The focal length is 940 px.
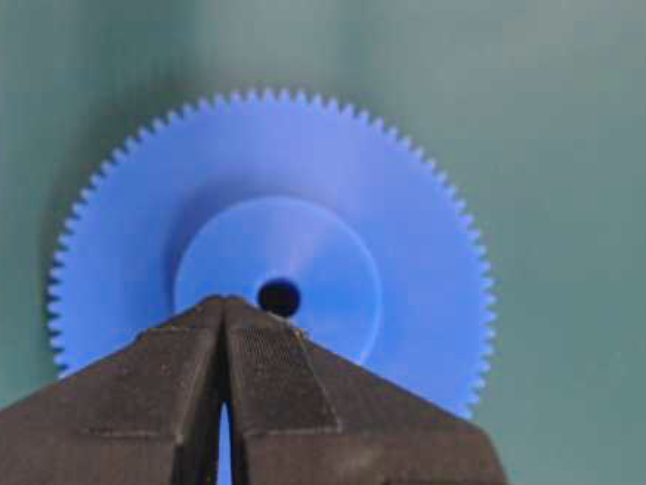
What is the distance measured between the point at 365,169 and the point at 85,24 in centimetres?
9.6

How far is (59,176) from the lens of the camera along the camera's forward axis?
27.1 centimetres

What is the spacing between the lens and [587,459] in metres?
0.28

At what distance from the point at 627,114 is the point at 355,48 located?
8.8 centimetres

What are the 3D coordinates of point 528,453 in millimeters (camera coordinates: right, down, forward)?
(60, 61, 276)

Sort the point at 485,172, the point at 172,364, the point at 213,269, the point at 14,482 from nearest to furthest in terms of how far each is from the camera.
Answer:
the point at 14,482
the point at 172,364
the point at 213,269
the point at 485,172

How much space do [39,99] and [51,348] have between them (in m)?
0.07

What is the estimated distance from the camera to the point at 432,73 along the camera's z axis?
0.30 meters

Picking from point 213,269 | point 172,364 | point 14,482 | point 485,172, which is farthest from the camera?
point 485,172

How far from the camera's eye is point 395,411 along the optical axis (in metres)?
0.10

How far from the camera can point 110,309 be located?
0.822ft

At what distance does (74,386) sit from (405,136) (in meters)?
0.20

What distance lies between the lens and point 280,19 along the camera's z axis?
0.967 feet

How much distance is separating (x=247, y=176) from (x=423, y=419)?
173mm

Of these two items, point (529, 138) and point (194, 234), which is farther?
point (529, 138)

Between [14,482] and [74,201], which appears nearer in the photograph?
[14,482]

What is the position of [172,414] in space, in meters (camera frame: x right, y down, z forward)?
(-0.017, 0.019, 0.105)

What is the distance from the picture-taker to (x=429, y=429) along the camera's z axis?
0.319 ft

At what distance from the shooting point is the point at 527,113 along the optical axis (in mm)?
300

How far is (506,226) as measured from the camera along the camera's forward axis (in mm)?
290

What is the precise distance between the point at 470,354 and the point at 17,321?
0.13 metres

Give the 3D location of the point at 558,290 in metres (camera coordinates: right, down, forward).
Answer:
(0.070, 0.015, 0.288)

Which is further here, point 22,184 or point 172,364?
point 22,184
